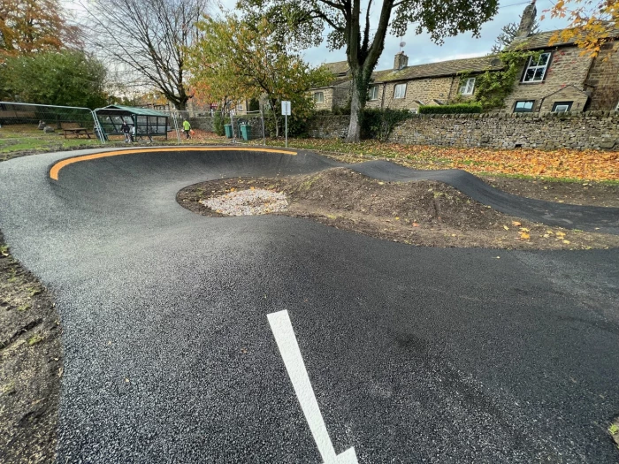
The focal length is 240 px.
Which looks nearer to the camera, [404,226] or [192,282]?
[192,282]

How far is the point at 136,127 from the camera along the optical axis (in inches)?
579

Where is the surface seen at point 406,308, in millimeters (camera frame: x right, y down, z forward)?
(909, 714, 2293)

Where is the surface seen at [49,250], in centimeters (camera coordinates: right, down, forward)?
(-330, 24, 309)

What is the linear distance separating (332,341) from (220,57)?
50.5 feet

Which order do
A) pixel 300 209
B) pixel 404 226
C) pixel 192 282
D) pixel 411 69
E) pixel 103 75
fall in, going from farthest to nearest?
pixel 411 69 > pixel 103 75 > pixel 300 209 > pixel 404 226 > pixel 192 282

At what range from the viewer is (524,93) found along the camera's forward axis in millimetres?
17609

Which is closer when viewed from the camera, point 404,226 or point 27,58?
point 404,226

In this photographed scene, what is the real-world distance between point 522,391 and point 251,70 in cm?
1565

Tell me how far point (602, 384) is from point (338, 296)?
1883 millimetres

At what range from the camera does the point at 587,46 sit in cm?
782

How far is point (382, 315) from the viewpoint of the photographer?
85.8 inches

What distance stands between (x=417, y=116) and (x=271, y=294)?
15.4 metres

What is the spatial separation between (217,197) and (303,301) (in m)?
5.37

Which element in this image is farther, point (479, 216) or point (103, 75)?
point (103, 75)

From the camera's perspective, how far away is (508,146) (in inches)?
468

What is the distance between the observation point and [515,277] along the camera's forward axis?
2.90m

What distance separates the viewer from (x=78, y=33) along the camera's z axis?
20203 millimetres

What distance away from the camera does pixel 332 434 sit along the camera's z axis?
1.33 metres

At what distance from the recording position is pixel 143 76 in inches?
869

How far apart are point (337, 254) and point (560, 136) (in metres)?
13.8

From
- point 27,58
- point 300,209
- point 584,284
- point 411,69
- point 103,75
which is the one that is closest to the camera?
point 584,284

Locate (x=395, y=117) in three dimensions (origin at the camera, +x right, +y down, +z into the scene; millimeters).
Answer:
(5226, -6968, 14805)
